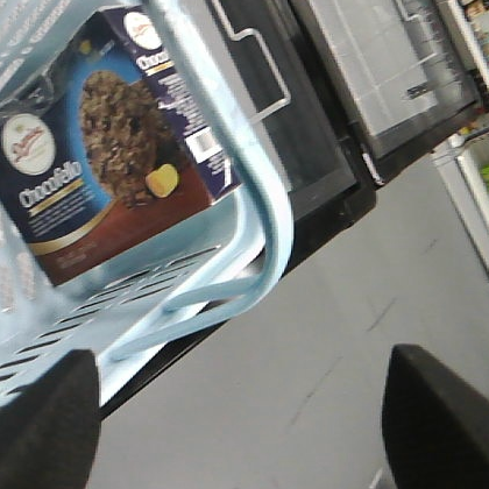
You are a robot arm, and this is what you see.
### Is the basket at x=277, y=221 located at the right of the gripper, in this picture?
Yes.

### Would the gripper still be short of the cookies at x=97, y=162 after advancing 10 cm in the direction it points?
Yes.

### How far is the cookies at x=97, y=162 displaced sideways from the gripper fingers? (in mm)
Should be 85 mm left.

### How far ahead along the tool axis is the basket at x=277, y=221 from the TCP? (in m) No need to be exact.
It's 0.08 m.

